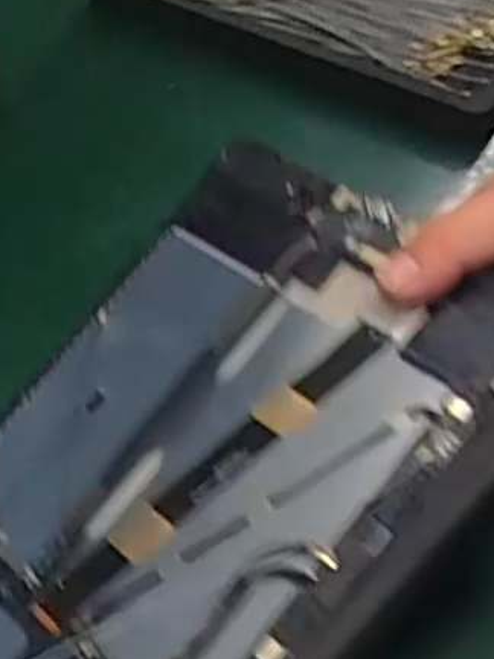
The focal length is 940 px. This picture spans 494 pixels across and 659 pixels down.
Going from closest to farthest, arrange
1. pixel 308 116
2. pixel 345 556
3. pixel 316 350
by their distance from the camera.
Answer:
1. pixel 345 556
2. pixel 316 350
3. pixel 308 116

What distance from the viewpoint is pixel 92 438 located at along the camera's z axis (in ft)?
1.09

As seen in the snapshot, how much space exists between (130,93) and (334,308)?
8.81 inches

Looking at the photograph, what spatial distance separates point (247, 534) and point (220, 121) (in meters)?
0.25

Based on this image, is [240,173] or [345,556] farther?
[240,173]

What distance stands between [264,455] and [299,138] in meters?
0.22

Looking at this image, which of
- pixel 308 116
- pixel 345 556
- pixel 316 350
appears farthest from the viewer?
pixel 308 116

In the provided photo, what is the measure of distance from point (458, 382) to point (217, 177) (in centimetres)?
12.9

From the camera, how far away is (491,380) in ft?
0.97

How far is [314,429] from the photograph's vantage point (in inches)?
12.08

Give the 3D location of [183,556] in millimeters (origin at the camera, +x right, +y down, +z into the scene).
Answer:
(-21, 74, 300)

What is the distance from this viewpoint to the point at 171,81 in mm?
498

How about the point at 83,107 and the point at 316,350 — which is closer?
the point at 316,350

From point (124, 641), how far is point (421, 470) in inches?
4.27

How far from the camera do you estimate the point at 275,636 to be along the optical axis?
0.901ft

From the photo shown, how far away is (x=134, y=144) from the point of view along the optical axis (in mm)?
481

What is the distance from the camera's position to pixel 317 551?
11.23 inches

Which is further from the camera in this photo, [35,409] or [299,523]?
[35,409]

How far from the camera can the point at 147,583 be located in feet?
0.98

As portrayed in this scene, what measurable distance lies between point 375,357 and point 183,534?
86mm

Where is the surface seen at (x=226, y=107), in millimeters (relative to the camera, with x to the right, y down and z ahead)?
(-11, -111, 484)

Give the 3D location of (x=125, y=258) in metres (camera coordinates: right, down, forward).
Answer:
(-0.059, -0.034, 0.451)

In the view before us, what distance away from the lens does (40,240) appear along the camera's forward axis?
45.8 centimetres
